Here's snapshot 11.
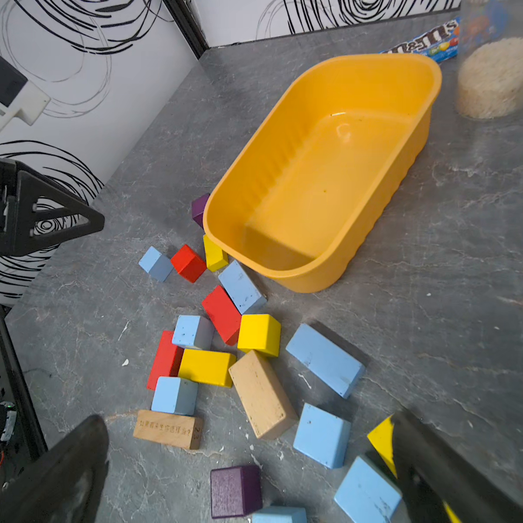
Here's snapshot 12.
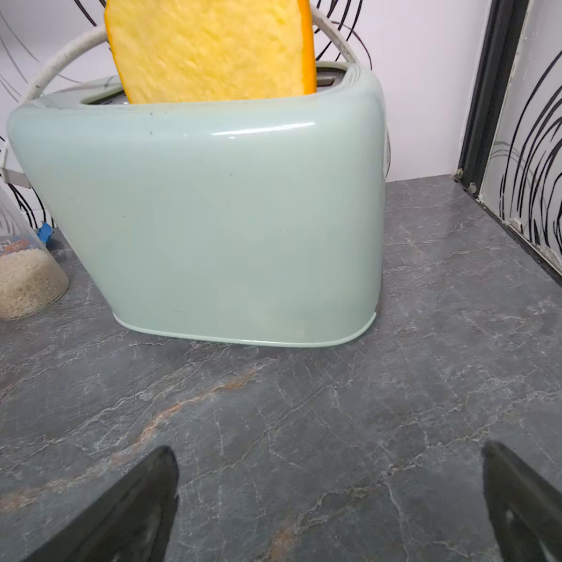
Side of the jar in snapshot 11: right.
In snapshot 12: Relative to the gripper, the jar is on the left.
